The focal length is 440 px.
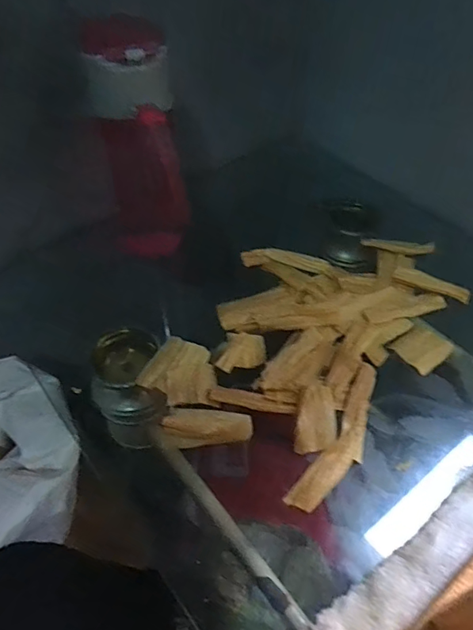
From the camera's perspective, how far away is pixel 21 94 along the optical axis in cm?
42.5

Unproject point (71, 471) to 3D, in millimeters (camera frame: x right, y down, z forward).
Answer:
(-167, 159, 451)

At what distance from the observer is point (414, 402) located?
1.291 feet

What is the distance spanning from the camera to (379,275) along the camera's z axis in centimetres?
48.4

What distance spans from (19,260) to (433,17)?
1.753ft

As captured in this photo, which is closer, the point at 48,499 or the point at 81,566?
the point at 81,566

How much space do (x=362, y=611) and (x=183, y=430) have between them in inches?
7.02

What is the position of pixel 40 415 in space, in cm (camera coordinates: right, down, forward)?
(-21.0, 10.8, 47.7)

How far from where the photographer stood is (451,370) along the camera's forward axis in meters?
0.416

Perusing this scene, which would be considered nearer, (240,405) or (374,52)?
(240,405)

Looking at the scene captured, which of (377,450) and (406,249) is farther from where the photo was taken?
(406,249)

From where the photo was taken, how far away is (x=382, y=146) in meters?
0.572

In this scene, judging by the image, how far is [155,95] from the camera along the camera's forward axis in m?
0.380

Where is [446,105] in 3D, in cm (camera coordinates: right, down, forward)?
(23.9, -23.9, 50.7)

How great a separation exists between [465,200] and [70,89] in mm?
452

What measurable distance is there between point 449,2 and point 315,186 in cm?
25.0

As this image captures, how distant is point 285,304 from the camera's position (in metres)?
0.455

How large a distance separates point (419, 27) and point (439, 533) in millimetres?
508

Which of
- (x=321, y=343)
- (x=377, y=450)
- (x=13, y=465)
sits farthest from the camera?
(x=13, y=465)

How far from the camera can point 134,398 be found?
0.439 metres

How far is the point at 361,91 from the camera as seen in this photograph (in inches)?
21.91

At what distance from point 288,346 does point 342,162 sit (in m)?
0.323

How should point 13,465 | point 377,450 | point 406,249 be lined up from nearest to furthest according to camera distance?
1. point 377,450
2. point 13,465
3. point 406,249
